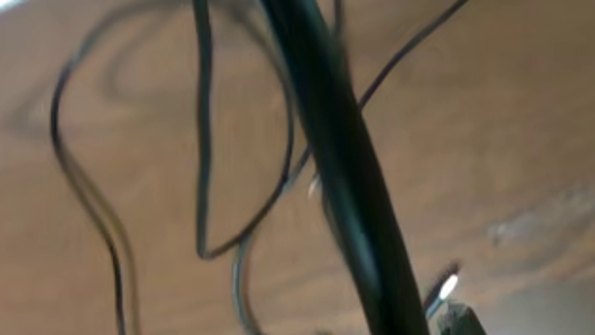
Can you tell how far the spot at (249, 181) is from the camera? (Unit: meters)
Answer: The spot at (249, 181) sits about 0.470 meters away.
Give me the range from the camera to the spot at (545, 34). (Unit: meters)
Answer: Depth: 0.389 meters.
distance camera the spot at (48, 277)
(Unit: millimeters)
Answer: Looks like 535 millimeters.
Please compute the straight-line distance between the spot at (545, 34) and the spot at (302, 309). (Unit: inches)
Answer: roughly 10.1 inches
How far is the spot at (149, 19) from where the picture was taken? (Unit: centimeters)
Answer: Somewhere near 51.5 centimeters.
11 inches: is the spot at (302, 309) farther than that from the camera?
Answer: yes
